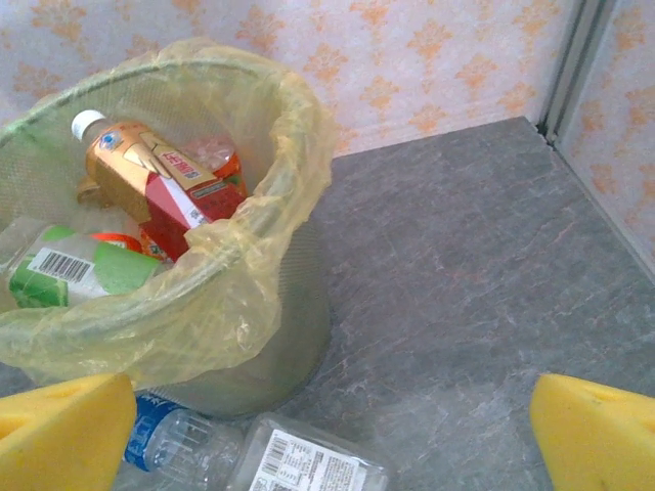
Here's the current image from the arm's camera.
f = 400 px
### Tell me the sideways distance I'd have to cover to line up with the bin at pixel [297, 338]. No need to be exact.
Compared with the fingertips, the bin at pixel [297, 338] sits off to the side by 0.03 meters to the left.

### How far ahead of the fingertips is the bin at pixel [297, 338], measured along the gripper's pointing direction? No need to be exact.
Looking down the gripper's axis, the fingertips are behind the bin at pixel [297, 338] by 0.22 meters.

